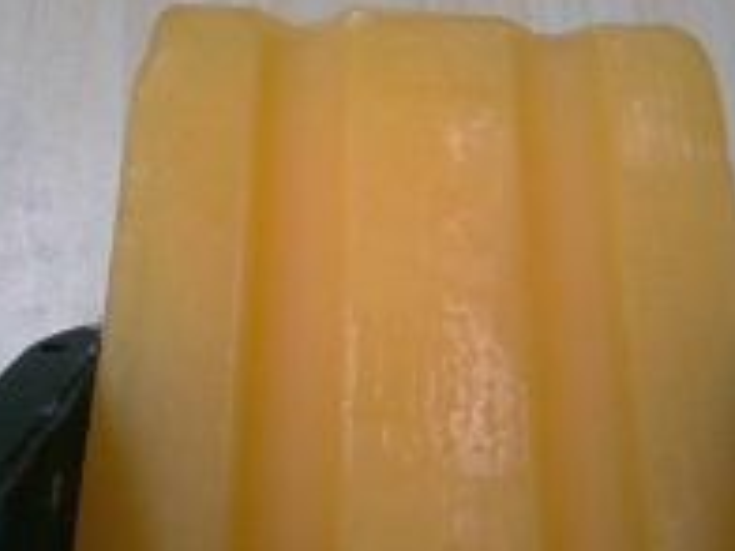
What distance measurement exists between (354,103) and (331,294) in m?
0.022

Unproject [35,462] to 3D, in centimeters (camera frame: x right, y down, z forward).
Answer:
(-2.8, 1.6, 6.7)

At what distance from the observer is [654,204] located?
0.283 feet

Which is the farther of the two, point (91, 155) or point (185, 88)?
point (91, 155)

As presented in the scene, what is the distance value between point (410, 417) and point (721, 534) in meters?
0.031

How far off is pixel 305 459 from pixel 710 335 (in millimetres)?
42

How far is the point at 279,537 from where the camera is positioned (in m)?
0.075

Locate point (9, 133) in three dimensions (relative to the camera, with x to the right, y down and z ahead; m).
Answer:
(-0.088, -0.035, 0.199)

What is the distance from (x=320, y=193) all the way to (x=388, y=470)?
0.097ft

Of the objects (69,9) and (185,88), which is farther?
(69,9)

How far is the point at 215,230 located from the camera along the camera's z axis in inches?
3.29

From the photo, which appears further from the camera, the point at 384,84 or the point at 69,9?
the point at 69,9

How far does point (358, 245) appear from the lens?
0.083m

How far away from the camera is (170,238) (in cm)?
8.3

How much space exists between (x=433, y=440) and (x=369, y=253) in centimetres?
2.0

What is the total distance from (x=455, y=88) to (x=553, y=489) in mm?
44

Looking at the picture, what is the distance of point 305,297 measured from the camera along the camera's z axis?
0.082m

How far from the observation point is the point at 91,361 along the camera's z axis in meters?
0.083

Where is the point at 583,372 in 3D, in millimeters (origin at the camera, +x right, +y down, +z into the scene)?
(21, 10, 80)

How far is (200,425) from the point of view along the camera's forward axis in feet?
0.254

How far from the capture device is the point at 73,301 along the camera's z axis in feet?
0.609
